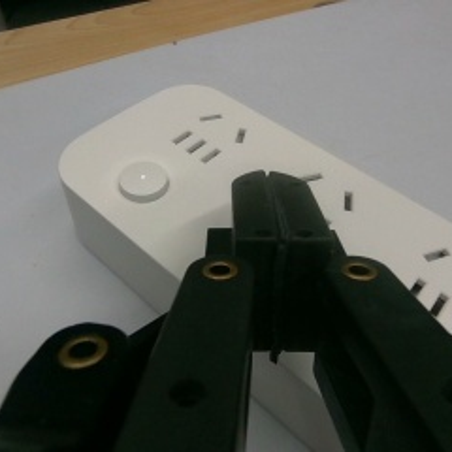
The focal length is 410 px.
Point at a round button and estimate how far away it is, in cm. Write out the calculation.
Position in the image: (144, 179)
Edge pixels: (119, 181), (168, 181)
Size in the image = 168 − 119 = 49 px
Physical size ≈ 1.4 cm
Distance from the camera = focal length × physical size ÷ size in the image = 410 × 1.4 ÷ 49 = 11.7 cm
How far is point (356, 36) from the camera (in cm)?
26.2
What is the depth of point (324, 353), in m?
0.079
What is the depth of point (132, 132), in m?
0.135
